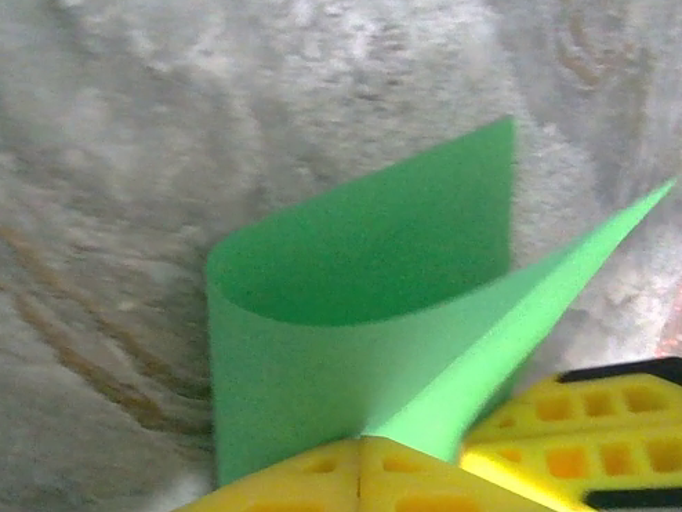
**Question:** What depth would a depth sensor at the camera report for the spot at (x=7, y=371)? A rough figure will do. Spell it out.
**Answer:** seven centimetres

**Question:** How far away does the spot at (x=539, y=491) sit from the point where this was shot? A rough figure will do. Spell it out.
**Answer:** thirteen centimetres

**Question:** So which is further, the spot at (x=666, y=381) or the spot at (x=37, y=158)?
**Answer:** the spot at (x=666, y=381)

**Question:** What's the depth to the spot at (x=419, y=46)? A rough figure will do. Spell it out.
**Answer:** ten centimetres

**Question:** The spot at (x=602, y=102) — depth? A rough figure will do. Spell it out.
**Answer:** sixteen centimetres

